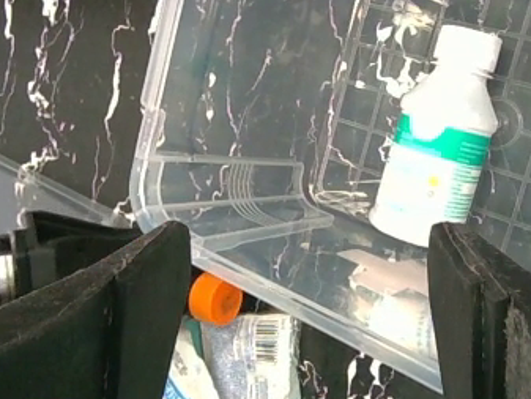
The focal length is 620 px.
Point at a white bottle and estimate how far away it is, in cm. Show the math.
Position in the image: (446, 125)
Opposite edges: (412, 243), (472, 31)
Span in the image = sqrt((472 - 412)^2 + (243 - 31)^2) = 220 px
Actual span ≈ 10.0 cm
Distance = focal length * actual span / span in the image = 620 * 10.0 / 220 = 28.2 cm
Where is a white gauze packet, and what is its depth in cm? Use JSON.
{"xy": [251, 354], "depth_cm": 36.4}
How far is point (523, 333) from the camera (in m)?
0.080
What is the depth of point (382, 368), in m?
0.336
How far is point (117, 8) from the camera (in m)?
0.446
